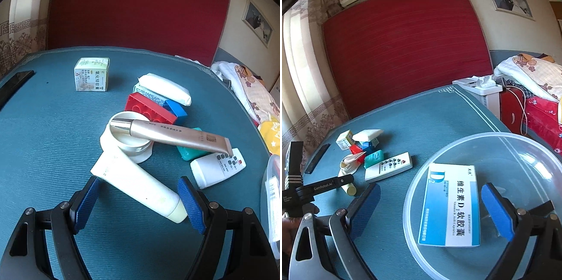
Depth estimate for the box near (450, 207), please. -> Roughly 13.2 centimeters
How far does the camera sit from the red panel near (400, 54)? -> Roughly 108.7 centimeters
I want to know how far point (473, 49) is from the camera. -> Roughly 114.9 centimeters
